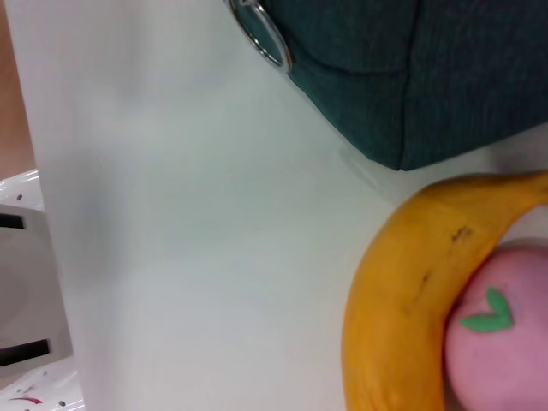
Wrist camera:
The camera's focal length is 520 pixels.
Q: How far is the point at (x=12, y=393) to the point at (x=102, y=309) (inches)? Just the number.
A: 21.4
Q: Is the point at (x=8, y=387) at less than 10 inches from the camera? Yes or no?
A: No.
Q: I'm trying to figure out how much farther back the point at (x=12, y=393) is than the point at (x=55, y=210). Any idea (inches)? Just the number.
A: 16.8
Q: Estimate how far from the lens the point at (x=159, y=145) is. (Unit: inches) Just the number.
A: 9.8
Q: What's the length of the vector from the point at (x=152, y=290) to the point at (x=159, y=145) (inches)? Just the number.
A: 2.7
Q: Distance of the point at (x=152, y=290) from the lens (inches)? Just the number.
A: 9.7
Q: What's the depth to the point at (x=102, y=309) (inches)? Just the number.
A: 9.8
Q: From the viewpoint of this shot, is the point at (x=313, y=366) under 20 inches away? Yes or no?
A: Yes.
